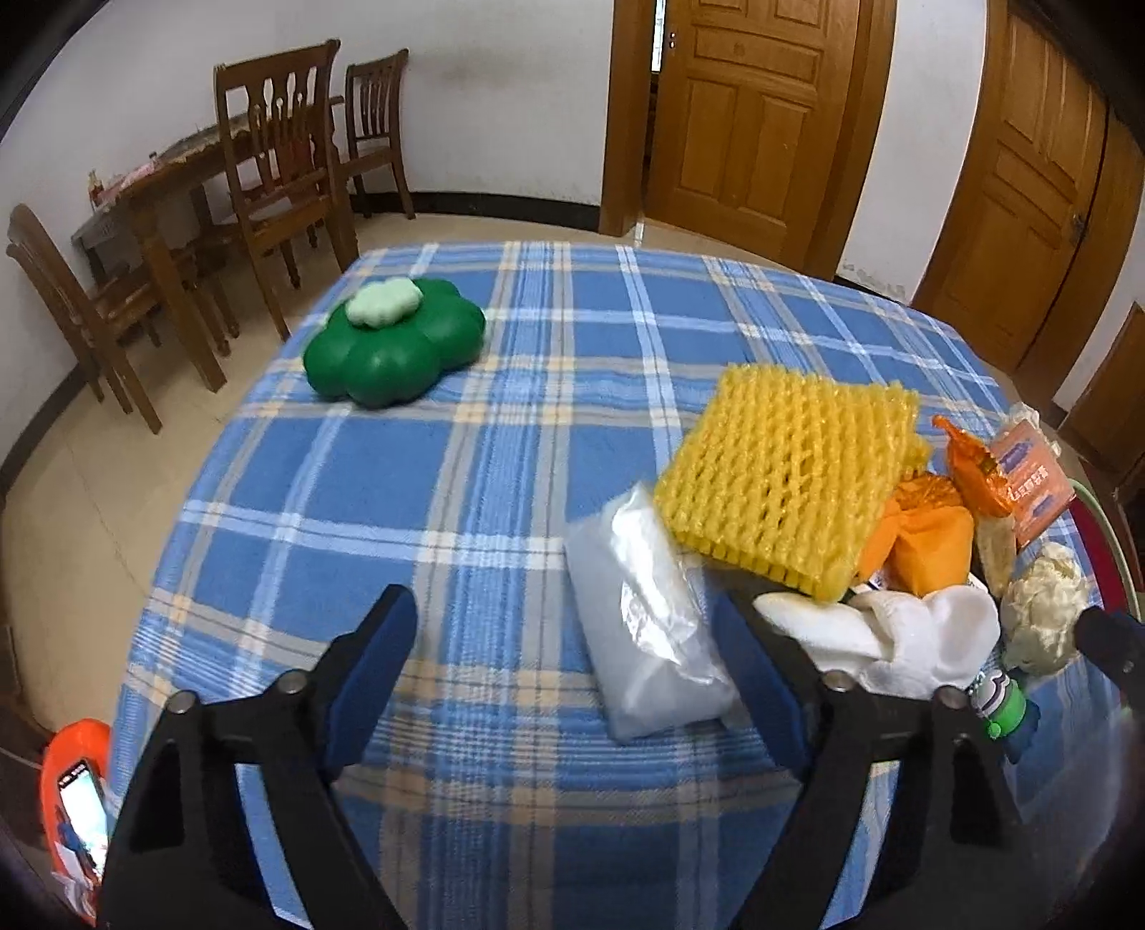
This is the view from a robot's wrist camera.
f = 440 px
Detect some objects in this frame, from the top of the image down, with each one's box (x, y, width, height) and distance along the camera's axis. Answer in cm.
1. green flower-shaped object: [303, 278, 182, 130], 18.0 cm
2. yellow mesh sponge: [655, 365, 267, 236], 12.1 cm
3. orange cloth: [856, 473, 118, 124], 10.9 cm

